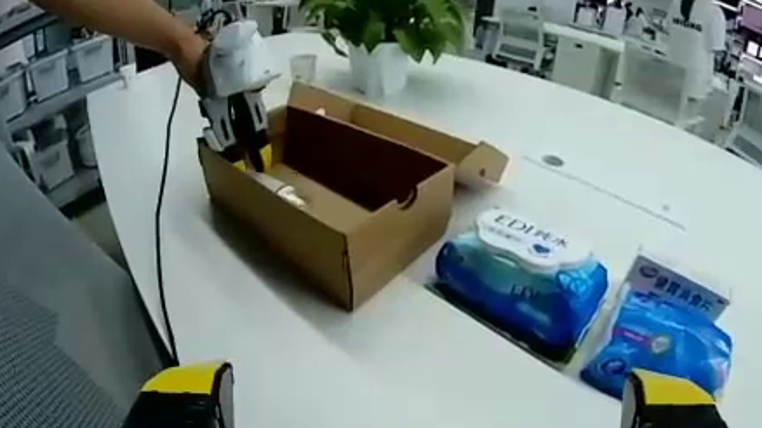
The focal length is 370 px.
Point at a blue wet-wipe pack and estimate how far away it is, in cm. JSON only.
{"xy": [519, 275], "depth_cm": 29.5}
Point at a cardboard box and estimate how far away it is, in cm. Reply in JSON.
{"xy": [376, 190], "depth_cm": 44.6}
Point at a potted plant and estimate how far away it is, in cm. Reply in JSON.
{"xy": [395, 16], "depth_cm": 70.3}
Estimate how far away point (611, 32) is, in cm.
457.8
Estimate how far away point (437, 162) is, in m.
0.380
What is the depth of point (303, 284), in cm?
33.8
